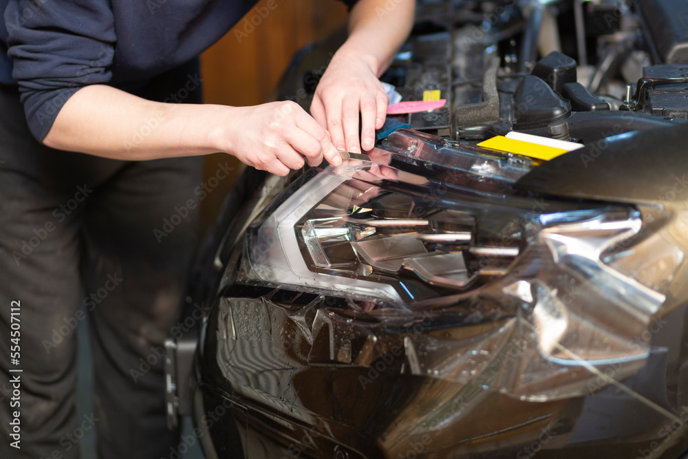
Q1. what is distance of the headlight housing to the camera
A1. 99.8 cm

